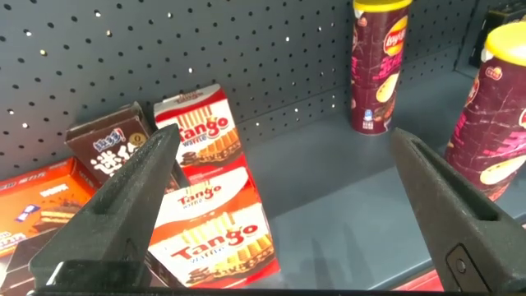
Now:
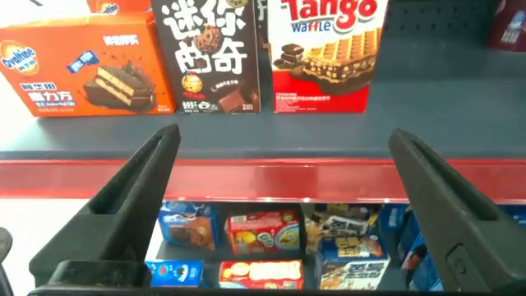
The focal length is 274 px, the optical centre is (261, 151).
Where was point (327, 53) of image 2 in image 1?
[230, 261]
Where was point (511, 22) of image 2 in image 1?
[365, 116]
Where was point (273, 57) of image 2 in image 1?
[182, 282]
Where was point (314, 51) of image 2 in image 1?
[218, 265]
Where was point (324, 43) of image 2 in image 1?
[224, 258]
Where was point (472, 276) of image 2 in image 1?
on the gripper
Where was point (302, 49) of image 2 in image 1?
[206, 268]
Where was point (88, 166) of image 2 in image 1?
out of view
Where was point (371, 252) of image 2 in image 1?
out of view
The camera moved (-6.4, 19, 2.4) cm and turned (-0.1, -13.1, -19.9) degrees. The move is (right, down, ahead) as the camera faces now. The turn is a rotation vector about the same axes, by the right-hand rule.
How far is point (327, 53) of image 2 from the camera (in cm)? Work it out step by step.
In image 1: (230, 261)
Lens distortion: small
With the camera's turn undone = (230, 261) rotated by (0.1, 13.1, 19.9) degrees = (257, 253)
Parallax in y = 253 - 53 = 200 px
Pixels from centre = 253 - 151 = 102 px
Depth = (focal length * move down - pixels from centre * move ahead) / parallax = (274 * 19 - 102 * 2.4) / 200 = (5206 - 244.8) / 200 = 4961.2 / 200 = 24.8 cm
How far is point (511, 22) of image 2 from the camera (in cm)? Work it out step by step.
In image 1: (365, 116)
Lens distortion: small
With the camera's turn undone = (365, 116) rotated by (0.1, 13.1, 19.9) degrees = (451, 165)
Parallax in y = 165 - 22 = 143 px
Pixels from centre = 165 - 151 = 14 px
Depth = (focal length * move down - pixels from centre * move ahead) / parallax = (274 * 19 - 14 * 2.4) / 143 = (5206 - 33.6) / 143 = 5172.4 / 143 = 36.2 cm
